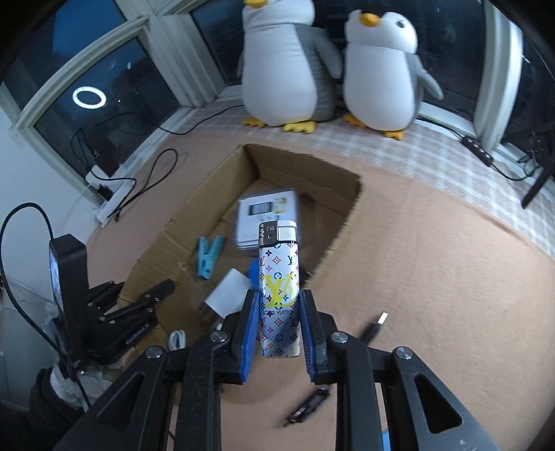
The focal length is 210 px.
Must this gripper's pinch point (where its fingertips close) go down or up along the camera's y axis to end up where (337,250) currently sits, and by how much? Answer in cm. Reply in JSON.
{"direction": "up", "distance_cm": 2.8}

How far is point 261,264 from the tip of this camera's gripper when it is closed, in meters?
0.028

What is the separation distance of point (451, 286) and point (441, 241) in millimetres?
53

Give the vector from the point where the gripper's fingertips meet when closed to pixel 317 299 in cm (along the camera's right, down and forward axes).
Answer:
(3.8, 2.2, 7.6)

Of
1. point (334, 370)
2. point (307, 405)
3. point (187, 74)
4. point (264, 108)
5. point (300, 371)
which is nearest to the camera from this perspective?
point (334, 370)

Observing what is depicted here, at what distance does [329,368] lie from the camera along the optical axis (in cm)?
6.4

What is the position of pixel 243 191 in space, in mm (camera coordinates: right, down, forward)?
(-48, -69, 291)

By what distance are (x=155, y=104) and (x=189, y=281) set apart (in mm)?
555

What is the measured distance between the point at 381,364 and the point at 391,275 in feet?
0.494

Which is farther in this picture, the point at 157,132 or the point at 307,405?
the point at 157,132

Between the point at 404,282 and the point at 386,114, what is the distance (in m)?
0.235

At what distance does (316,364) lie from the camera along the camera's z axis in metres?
0.066

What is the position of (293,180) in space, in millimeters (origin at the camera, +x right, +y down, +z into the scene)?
(18, -73, 254)

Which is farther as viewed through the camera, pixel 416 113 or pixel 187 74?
pixel 187 74

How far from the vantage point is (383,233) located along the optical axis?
0.216 metres

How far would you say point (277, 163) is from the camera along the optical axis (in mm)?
249

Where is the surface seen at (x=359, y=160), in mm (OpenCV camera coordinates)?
(115, -113, 274)

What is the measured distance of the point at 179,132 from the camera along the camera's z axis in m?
0.488

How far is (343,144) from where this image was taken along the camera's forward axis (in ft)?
0.973

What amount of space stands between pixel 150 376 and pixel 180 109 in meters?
0.705

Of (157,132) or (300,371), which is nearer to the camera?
(300,371)

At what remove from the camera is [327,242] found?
0.728 feet

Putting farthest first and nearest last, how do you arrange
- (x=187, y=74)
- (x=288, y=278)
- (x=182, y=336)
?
(x=187, y=74)
(x=182, y=336)
(x=288, y=278)

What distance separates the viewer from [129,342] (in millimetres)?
145

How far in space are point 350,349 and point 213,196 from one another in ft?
0.783

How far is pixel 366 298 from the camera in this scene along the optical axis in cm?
19.2

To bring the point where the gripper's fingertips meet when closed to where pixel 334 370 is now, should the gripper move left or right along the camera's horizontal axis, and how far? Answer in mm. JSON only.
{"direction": "right", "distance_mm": 18}
